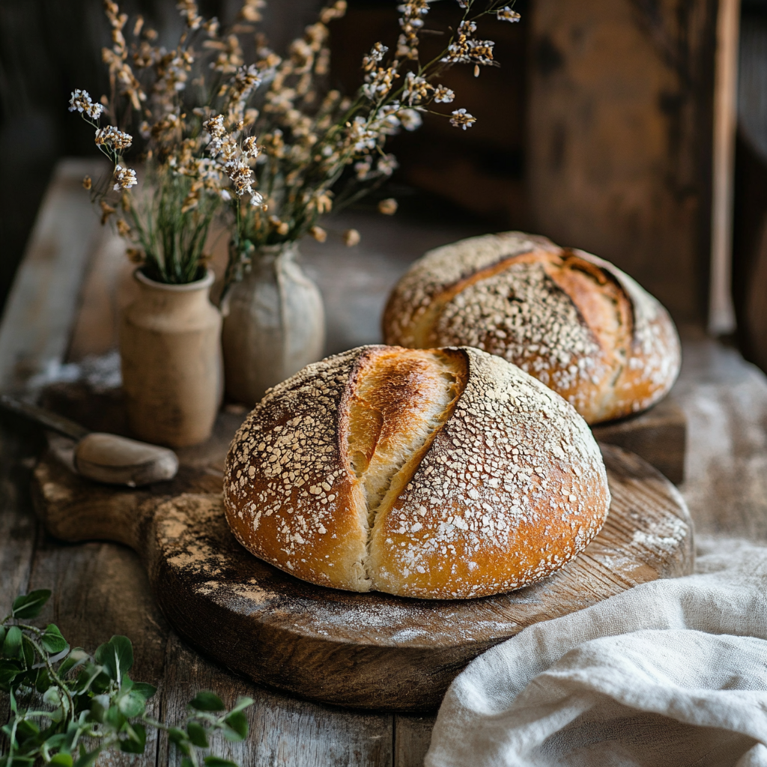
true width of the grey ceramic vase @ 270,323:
7.5 centimetres
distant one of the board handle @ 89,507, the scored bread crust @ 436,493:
the board handle
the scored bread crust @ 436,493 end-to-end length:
21.6 centimetres
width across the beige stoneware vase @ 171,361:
6.8 centimetres
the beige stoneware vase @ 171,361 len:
10.9 centimetres
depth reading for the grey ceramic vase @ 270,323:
95.6 centimetres
